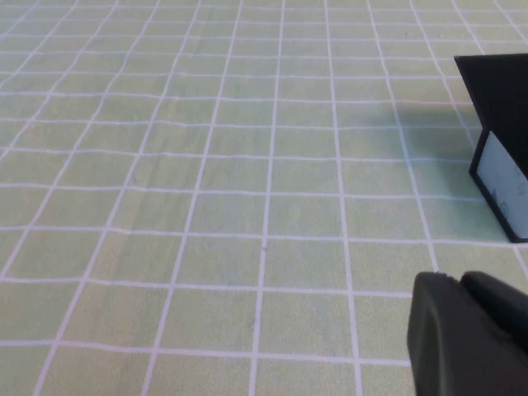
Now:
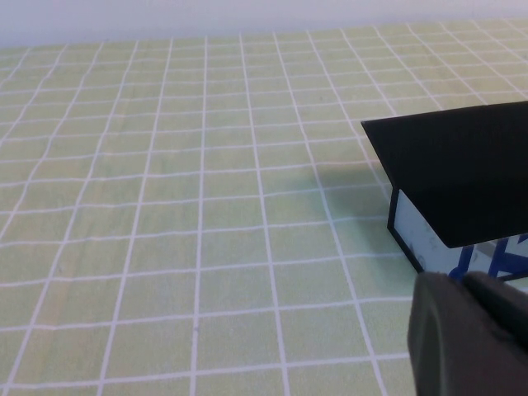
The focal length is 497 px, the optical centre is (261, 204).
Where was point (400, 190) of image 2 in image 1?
[490, 132]
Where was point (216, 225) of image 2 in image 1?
[288, 153]
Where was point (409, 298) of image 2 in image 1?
[487, 243]
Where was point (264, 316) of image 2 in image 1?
[332, 244]
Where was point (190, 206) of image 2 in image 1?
[262, 132]
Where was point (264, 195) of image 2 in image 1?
[338, 128]
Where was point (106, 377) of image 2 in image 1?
[176, 282]
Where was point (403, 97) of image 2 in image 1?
[495, 40]
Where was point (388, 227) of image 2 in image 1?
[470, 171]
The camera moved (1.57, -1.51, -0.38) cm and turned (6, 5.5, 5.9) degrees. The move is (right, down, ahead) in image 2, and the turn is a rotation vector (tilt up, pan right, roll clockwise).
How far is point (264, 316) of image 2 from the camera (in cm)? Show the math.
Match in image 1: (332, 244)
Lens distortion: small
Without the rotation = (332, 244) rotated by (-6, -5.5, -5.9) degrees = (291, 291)
Disparity in x = 291 - 264 = 27 px
Pixels from centre = 291 - 261 = 30 px
Depth = (focal length · move right - pixels from centre · move ahead) / disparity = (497 · 1.57 - 30 · (-0.38)) / 27 = (780.29 - (-11.4)) / 27 = 791.69 / 27 = 29.3 cm
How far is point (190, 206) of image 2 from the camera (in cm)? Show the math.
Match in image 1: (262, 132)
Lens distortion: small
Without the rotation = (262, 132) rotated by (-6, -5.5, -5.9) degrees = (210, 187)
Disparity in x = 210 - 190 = 20 px
Pixels from centre = 210 - 261 = -51 px
Depth = (focal length · move right - pixels from centre · move ahead) / disparity = (497 · 1.57 - (-51) · (-0.38)) / 20 = (780.29 - 19.38) / 20 = 760.91 / 20 = 38.0 cm
